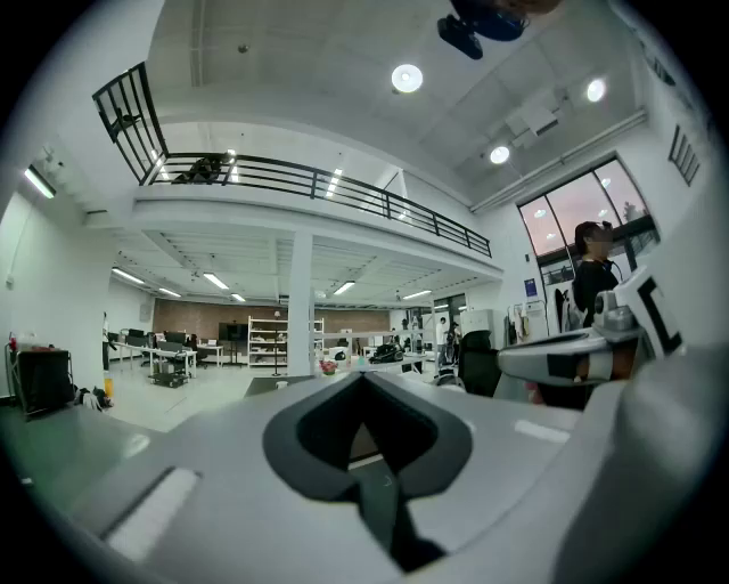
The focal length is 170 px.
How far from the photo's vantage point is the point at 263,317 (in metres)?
5.74

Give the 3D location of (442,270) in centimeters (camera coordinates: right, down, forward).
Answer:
(200.6, -51.5, 406.3)

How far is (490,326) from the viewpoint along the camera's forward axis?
13.670ft

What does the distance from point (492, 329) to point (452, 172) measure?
15.784 feet

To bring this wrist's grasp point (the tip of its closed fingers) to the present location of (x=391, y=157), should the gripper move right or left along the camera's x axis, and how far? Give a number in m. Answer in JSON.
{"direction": "right", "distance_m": 0.622}

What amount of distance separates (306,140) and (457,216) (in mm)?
4565

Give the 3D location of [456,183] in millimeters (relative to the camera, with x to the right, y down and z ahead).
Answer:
(2784, -3226, 4246)

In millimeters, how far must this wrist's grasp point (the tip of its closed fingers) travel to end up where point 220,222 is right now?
2198

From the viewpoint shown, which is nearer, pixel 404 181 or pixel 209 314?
pixel 404 181

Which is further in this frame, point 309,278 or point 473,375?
point 309,278

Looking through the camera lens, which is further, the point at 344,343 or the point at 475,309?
the point at 344,343

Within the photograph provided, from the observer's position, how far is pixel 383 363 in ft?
6.99

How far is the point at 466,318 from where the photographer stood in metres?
4.74

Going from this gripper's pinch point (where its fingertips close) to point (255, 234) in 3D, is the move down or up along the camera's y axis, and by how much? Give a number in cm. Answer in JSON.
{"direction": "up", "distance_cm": 72.7}

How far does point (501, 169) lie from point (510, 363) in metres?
6.74

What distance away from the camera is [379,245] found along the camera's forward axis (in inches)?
91.16

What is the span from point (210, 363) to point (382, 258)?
669.9 centimetres

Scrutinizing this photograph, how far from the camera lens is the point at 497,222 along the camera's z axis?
439.0 cm

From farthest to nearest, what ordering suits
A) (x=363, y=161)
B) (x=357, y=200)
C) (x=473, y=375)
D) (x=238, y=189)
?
(x=363, y=161)
(x=357, y=200)
(x=238, y=189)
(x=473, y=375)

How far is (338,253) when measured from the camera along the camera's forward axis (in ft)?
9.88

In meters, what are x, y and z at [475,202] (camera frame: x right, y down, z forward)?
(3.675, -2.897, 4.636)

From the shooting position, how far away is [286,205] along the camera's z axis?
1746 mm

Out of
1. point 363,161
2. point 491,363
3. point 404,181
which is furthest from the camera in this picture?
point 363,161

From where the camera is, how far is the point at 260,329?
5.50 m

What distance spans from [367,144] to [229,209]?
2.91 meters

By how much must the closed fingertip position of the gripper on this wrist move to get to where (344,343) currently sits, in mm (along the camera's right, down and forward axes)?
(-715, 2015, 6460)

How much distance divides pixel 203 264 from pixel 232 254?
1080mm
